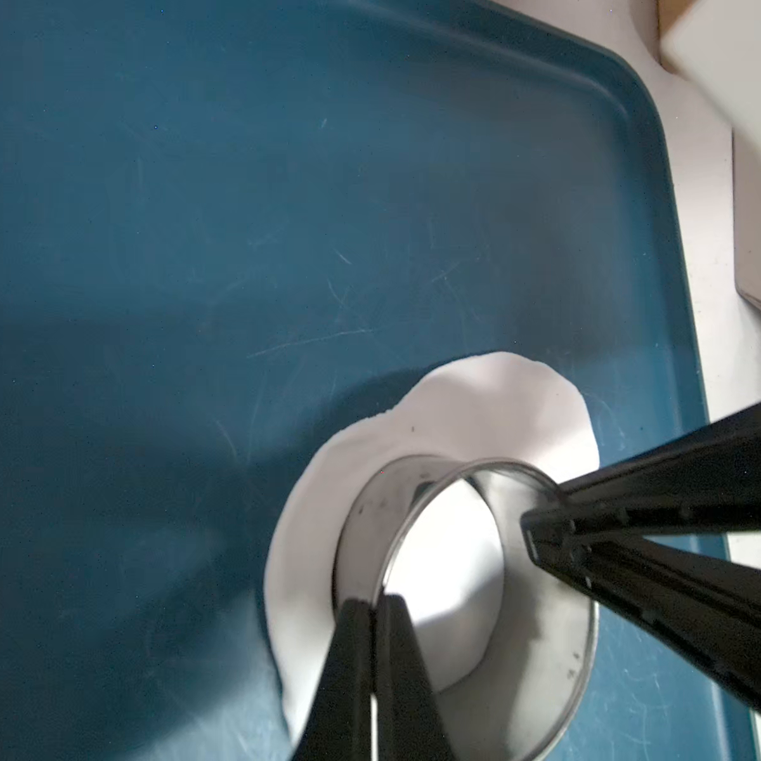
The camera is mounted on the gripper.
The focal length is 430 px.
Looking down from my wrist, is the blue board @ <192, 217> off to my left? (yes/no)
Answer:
yes
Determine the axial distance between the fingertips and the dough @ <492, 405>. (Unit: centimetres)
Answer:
About 5.9 centimetres along the axis.
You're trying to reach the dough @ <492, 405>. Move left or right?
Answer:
Right!
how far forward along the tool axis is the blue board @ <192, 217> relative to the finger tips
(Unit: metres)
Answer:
Estimated 0.050 metres.
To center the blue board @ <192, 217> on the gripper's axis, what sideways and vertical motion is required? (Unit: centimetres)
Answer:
The gripper should go 4.7 centimetres to the left and 7.2 centimetres up.
